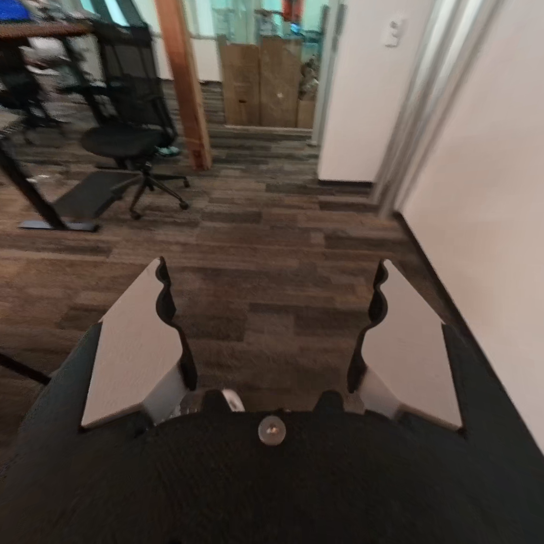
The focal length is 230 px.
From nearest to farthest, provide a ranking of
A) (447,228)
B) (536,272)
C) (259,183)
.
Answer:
(536,272), (447,228), (259,183)

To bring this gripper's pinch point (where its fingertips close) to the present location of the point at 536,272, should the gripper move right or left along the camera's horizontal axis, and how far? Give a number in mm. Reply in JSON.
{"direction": "right", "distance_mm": 1039}

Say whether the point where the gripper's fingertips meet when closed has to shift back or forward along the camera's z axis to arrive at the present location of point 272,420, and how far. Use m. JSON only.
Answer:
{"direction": "back", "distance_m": 0.100}

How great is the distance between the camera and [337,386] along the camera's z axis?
1.048 meters

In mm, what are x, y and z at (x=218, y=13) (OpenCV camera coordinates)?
(-1116, -5399, 4771)

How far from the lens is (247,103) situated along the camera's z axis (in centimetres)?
326.7

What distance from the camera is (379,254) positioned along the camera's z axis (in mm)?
1647

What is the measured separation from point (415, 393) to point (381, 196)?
2114 mm

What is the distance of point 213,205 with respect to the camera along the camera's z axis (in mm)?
2030

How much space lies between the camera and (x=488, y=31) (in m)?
1.143

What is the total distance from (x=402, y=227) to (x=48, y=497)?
2178 millimetres

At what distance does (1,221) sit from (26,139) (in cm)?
186.5

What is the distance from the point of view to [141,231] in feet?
5.777

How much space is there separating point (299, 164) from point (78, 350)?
2.891 metres

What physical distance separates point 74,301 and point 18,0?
78.60 inches

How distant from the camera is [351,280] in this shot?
148.1 cm

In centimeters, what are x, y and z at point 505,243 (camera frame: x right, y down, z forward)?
(105.0, -12.9, 102.5)

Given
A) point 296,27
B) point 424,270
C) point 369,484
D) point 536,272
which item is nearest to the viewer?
point 369,484

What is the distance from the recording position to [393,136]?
172.6 cm

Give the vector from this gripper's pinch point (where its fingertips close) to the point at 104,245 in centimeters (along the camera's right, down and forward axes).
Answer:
(-120.5, -17.7, 149.5)

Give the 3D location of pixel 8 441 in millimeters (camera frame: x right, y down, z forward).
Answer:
(-1021, 656, 884)

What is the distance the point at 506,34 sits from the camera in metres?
1.058

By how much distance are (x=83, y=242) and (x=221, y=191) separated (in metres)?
1.181

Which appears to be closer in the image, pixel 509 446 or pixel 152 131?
pixel 509 446

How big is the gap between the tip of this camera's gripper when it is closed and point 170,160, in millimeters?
3031

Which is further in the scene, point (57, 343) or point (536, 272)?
point (57, 343)

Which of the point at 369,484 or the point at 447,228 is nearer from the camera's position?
the point at 369,484
